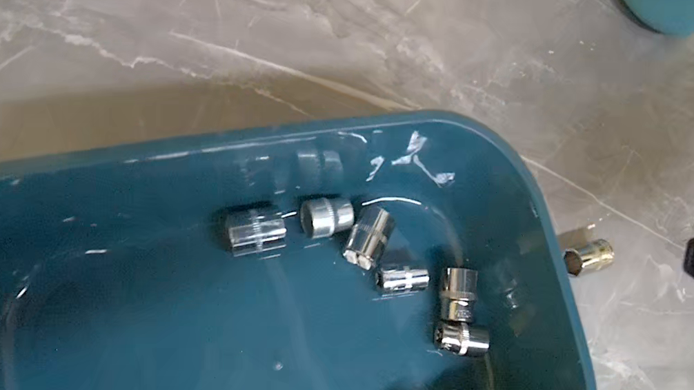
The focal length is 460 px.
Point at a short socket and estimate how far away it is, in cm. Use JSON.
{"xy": [371, 231], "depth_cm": 25.1}
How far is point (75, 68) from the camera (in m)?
0.23
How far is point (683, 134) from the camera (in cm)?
36.0
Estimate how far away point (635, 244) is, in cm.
32.3
